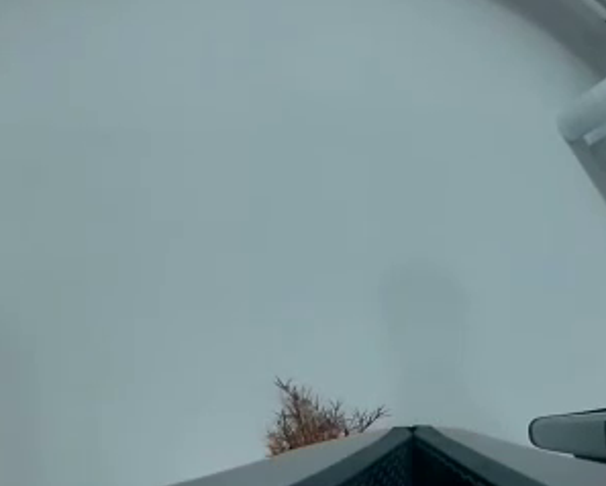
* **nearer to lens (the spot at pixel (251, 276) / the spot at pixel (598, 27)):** The spot at pixel (251, 276).
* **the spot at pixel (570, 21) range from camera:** 1131 mm.
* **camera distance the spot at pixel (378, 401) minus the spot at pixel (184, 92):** -183 mm.
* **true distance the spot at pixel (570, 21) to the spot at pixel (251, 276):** 2091 mm.
